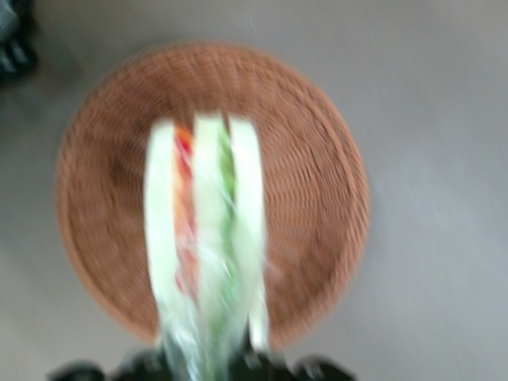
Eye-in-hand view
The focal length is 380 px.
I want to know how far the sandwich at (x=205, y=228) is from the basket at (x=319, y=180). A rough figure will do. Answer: 25 centimetres
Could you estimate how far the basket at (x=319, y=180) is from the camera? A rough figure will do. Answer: 37 centimetres
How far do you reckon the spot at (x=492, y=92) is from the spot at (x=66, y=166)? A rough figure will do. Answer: 41 centimetres
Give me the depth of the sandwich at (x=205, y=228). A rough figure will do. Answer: 13 centimetres
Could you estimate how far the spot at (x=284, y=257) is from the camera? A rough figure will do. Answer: 38 centimetres
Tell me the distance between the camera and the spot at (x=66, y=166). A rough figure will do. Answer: 36 centimetres
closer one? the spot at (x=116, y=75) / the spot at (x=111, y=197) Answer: the spot at (x=116, y=75)
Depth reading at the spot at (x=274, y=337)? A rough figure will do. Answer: 35 centimetres
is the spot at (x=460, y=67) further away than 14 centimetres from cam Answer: yes
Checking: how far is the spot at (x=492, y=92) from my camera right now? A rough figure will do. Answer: 35 centimetres
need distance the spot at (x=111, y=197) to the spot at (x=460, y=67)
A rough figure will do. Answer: 37 centimetres
